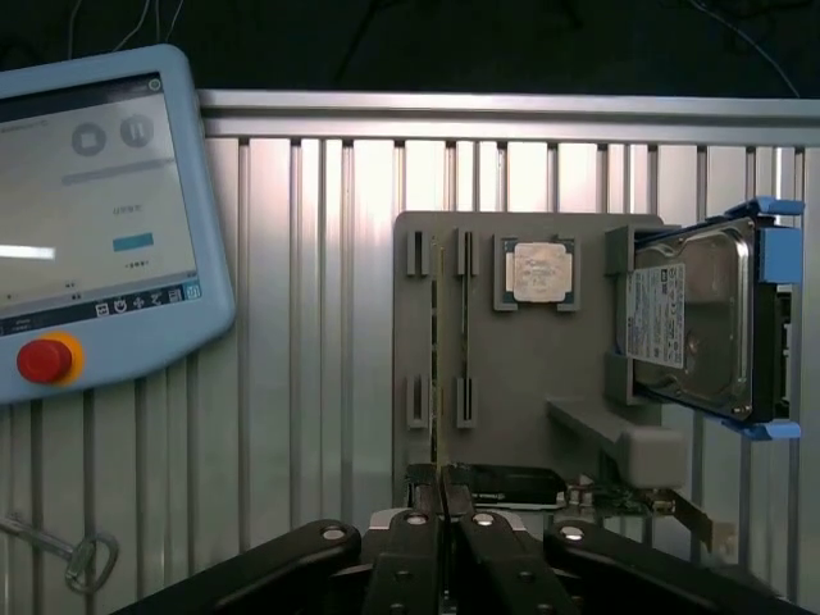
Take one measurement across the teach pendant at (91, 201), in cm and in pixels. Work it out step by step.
True span ≈ 22.8 cm
Opposite edges: (68, 60), (122, 380)
Span in the image = sqrt((122 - 68)^2 + (380 - 60)^2) = 325 px
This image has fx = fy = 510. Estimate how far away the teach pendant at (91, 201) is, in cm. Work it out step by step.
Distance = focal length * true span / span in the image = 510 * 22.8 / 325 = 35.8 cm
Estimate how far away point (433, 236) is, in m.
0.38
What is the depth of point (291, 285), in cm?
38.9
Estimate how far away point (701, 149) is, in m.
0.40
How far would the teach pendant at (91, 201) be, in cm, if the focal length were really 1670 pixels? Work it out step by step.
Distance = focal length * true span / span in the image = 1670 * 22.8 / 325 = 117.2 cm
